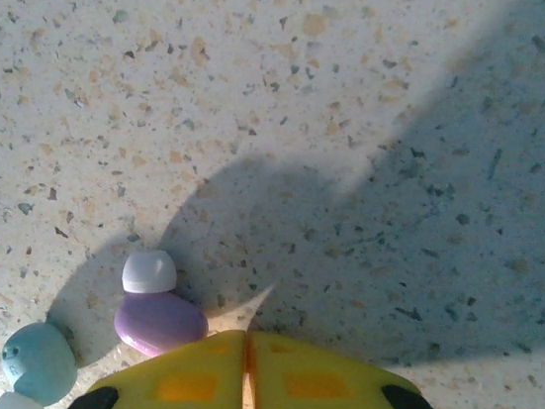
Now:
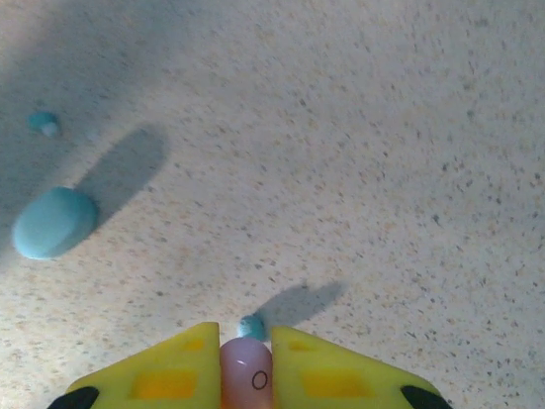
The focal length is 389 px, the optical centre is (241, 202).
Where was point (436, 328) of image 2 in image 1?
[476, 289]
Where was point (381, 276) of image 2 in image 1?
[313, 178]
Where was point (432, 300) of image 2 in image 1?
[462, 218]
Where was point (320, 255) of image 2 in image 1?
[151, 150]
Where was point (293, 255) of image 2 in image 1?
[88, 164]
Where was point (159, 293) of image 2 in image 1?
out of view
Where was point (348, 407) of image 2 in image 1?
on the gripper
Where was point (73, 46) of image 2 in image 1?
out of view
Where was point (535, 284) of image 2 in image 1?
out of view
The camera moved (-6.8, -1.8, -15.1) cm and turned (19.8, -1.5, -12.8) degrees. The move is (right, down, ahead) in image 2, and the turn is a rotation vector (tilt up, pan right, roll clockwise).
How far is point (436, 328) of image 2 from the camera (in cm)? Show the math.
In image 1: (476, 289)
Lens distortion: small
Without the rotation = (476, 289) rotated by (-19.8, 1.5, 12.8) degrees = (489, 518)
Shift in y = 518 − 328 = 190 px
Pixels from centre = 518 − 202 = 316 px
Depth = (focal length × move down − pixels from centre × move ahead) / shift = (389 × (-1.8) − 316 × (-15.1)) / 190 = (-700.2 − (-4771.6)) / 190 = 4071.4 / 190 = 21.4 cm
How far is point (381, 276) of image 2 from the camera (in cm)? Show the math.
In image 1: (313, 178)
Lens distortion: small
Without the rotation = (313, 178) rotated by (-19.8, 1.5, 12.8) degrees = (315, 334)
Shift in x = 315 − 381 = -66 px
Pixels from centre = 315 − 241 = 74 px
Depth = (focal length × move right − pixels from centre × move ahead) / shift = (389 × (-6.8) − 74 × (-15.1)) / (-66) = (-2645.2 − (-1117.4)) / (-66) = -1527.8 / (-66) = 23.1 cm
